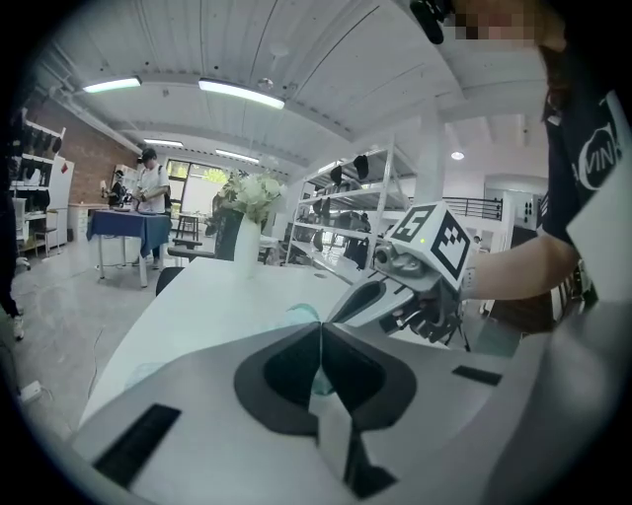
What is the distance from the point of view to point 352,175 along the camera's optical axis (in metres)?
1.97

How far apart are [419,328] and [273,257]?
2257mm

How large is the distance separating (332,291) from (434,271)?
410 mm

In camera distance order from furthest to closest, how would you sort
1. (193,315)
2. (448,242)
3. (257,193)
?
(257,193), (193,315), (448,242)

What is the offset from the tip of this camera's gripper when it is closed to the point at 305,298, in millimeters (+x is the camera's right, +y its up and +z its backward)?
(-47, -80, -303)

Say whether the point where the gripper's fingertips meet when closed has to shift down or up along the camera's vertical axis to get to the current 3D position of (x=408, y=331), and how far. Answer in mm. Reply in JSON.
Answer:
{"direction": "down", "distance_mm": 153}

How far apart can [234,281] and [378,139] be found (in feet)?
9.42

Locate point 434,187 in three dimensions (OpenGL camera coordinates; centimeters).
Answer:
(111.9, 62.0, -116.6)

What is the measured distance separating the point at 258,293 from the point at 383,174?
1.97 metres

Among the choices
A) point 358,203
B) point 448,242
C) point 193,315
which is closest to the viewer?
point 448,242

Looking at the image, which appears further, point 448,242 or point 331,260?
point 331,260

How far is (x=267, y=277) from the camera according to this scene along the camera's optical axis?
0.49 m

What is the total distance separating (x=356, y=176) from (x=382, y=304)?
2214 mm

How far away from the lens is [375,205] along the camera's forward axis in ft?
5.88

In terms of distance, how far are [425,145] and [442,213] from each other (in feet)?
6.15

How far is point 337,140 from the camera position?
2.59m

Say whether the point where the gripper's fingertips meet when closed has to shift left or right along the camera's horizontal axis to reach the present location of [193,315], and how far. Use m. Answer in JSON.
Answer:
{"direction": "left", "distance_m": 0.241}

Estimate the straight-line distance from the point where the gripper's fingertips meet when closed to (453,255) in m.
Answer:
0.13

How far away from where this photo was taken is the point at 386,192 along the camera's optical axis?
3.819 feet

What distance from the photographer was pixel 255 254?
1.430ft

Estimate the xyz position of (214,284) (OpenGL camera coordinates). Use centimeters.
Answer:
(-27.8, -8.8, -34.6)

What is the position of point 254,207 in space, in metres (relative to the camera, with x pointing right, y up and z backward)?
(-0.174, 0.119, -0.372)

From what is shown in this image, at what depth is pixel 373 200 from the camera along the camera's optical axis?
5.170 feet

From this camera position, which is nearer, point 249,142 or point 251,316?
point 251,316

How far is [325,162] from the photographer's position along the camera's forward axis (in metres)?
3.47

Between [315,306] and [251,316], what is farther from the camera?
[315,306]

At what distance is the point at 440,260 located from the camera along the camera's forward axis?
0.367 feet
